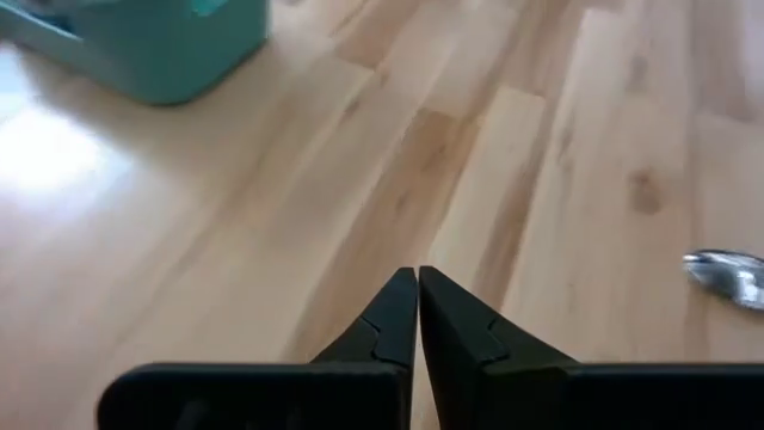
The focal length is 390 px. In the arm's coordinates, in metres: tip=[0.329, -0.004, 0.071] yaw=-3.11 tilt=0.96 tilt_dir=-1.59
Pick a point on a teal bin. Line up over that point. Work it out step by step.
Teal bin: pixel (158, 48)
Where the gripper would land: (396, 361)
Error right in the image ~ -0.132 m
Error up in the image ~ 0.149 m
Image right, in the arm's axes = (cos(yaw), sin(yaw)) = (cos(-3.11), sin(-3.11)) = (-1.000, -0.032)
Image up, in the arm's axes = (-sin(yaw), cos(yaw)) = (0.032, -1.000)
Move = error right * image right + error up * image up = -0.132 * (-1.000, -0.032) + 0.149 * (0.032, -1.000) = (0.137, -0.145) m
Target = tip + move = (0.329, -0.004) + (0.137, -0.145) = (0.466, -0.149) m
Distance to move = sqrt(0.137**2 + (-0.145)**2) = 0.199 m
Already lined up (within 0.02 m)? 0.199 >= 0.02, so no
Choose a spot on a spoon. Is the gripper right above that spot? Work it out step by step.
Spoon: pixel (728, 272)
Where the gripper would land: (396, 361)
Error right in the image ~ 0.180 m
Error up in the image ~ 0.045 m
Image right, in the arm's axes = (cos(yaw), sin(yaw)) = (cos(-3.11), sin(-3.11)) = (-1.000, -0.032)
Image up, in the arm's axes = (-sin(yaw), cos(yaw)) = (0.032, -1.000)
Move = error right * image right + error up * image up = 0.180 * (-1.000, -0.032) + 0.045 * (0.032, -1.000) = (-0.179, -0.051) m
Target = tip + move = (0.329, -0.004) + (-0.179, -0.051) = (0.150, -0.055) m
Distance to move = sqrt((-0.179)**2 + (-0.051)**2) = 0.186 m
Lined up (within 0.02 m)? 0.186 >= 0.02, so no
